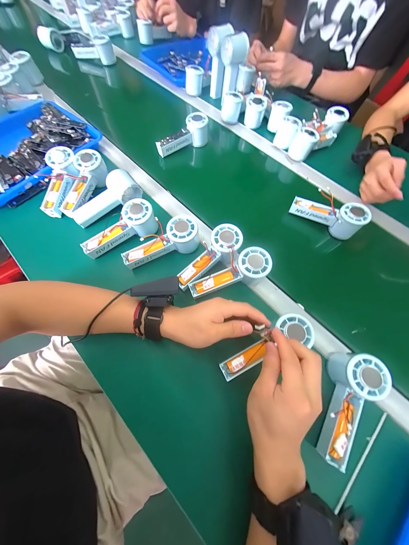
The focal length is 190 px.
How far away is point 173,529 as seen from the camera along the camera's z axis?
2.129 ft

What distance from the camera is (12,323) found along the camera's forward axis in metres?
0.25

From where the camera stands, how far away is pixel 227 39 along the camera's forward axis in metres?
0.51

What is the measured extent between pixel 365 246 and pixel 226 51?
67.6 centimetres

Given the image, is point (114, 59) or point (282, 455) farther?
point (114, 59)

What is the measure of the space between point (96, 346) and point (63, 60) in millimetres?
1149

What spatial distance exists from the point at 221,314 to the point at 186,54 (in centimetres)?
106.1

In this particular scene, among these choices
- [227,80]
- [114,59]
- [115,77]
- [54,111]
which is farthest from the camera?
[115,77]

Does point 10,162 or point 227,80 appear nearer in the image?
point 10,162

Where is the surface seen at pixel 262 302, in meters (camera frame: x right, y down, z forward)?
(0.109, 0.056, 0.353)

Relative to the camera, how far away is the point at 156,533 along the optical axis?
64.9 centimetres

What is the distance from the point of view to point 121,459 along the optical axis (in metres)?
0.36

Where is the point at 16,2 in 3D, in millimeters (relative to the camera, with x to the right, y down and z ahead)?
(-972, -1396, 978)

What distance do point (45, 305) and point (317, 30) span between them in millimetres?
1265

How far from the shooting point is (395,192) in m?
0.41

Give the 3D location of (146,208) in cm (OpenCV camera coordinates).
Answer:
(-11.3, -12.3, 36.7)

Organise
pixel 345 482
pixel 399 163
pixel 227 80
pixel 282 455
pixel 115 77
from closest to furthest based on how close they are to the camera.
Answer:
1. pixel 282 455
2. pixel 345 482
3. pixel 399 163
4. pixel 227 80
5. pixel 115 77

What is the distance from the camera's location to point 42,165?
452 mm

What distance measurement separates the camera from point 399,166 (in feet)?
1.36

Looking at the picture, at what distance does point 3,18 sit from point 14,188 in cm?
136.0

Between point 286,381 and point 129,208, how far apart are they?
369 mm

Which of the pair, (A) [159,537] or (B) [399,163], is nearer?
(B) [399,163]

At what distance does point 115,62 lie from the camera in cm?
72.9
